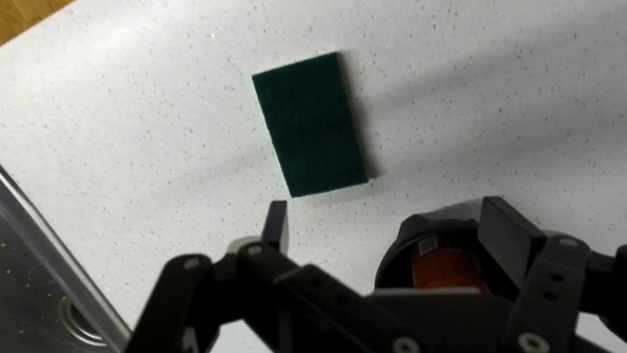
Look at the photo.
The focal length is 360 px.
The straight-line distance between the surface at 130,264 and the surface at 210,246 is 9.8 cm.
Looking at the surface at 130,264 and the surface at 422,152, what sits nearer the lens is the surface at 422,152.
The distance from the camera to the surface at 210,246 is 36.5 cm.
